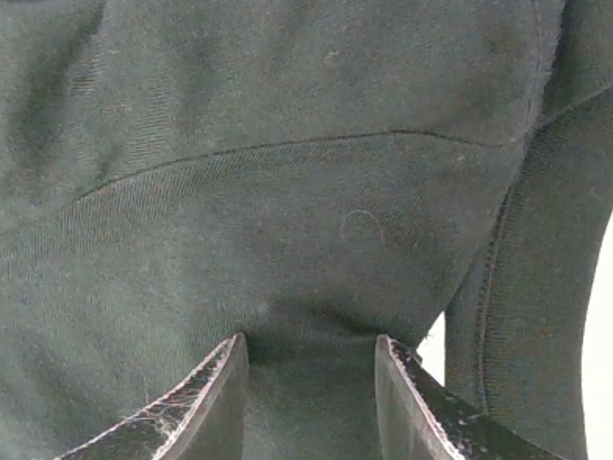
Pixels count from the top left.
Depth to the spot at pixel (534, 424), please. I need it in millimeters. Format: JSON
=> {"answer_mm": 144}
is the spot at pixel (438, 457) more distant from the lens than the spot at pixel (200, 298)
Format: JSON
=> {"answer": false}
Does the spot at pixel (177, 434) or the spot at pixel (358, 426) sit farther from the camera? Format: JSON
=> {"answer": "spot at pixel (358, 426)"}
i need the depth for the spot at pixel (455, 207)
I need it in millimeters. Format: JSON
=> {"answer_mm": 137}
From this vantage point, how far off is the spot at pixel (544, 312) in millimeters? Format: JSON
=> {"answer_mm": 142}
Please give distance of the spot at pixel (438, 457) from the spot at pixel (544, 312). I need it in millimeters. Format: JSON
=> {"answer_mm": 78}
